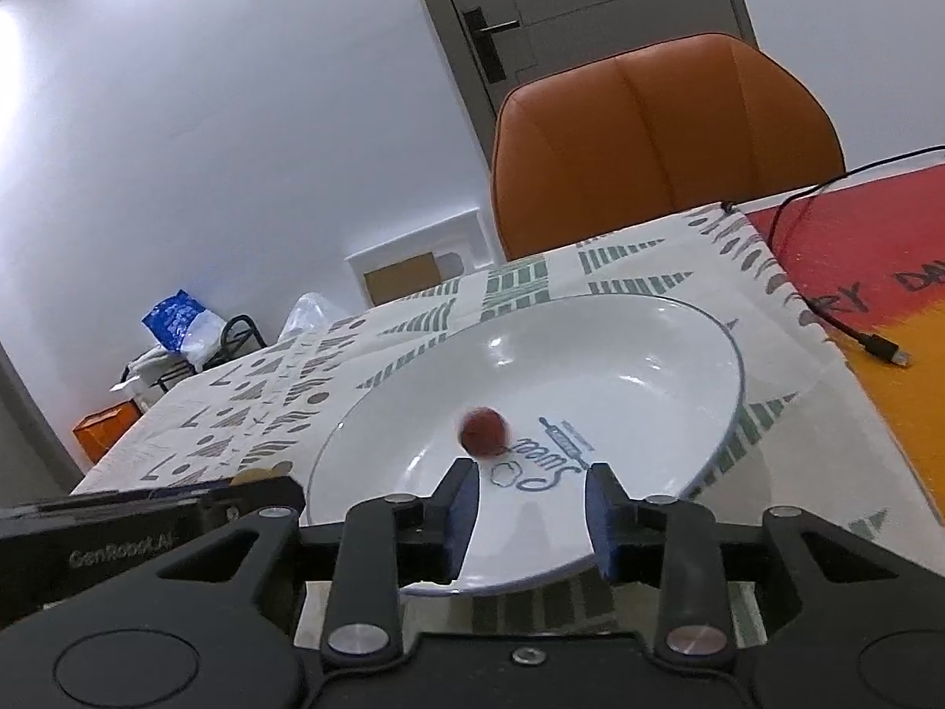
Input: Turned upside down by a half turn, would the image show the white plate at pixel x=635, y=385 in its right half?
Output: no
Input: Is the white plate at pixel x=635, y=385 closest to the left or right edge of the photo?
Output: right
